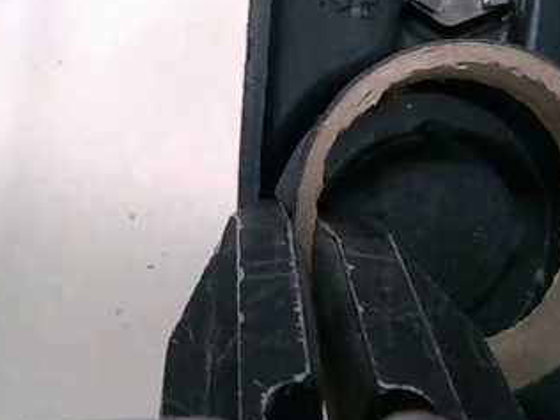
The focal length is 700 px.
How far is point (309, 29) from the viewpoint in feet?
0.385

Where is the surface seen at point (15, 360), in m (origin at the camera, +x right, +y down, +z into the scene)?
(-0.050, 0.028, 0.131)

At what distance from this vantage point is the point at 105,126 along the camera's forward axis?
13.5 cm

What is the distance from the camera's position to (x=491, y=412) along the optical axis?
65 millimetres

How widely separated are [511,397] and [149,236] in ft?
0.268

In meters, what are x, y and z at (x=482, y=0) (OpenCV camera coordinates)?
(0.035, -0.036, 0.122)

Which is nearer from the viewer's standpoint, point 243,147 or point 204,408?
point 204,408

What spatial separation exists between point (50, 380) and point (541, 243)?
0.303 feet

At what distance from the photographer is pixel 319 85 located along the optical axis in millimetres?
116

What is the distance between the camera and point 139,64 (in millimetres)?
136

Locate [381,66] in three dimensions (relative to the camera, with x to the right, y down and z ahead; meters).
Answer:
(0.017, -0.024, 0.116)

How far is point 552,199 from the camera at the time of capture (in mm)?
122

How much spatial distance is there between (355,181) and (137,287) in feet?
0.152

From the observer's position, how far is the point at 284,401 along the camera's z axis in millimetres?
63

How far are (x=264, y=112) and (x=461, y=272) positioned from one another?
4.2 cm

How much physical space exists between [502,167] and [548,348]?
31mm

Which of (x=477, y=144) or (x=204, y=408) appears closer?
(x=204, y=408)

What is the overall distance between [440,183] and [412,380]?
0.059m

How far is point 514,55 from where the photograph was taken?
0.115m

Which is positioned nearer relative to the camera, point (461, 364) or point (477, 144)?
point (461, 364)

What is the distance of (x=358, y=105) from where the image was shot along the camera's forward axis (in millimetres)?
115
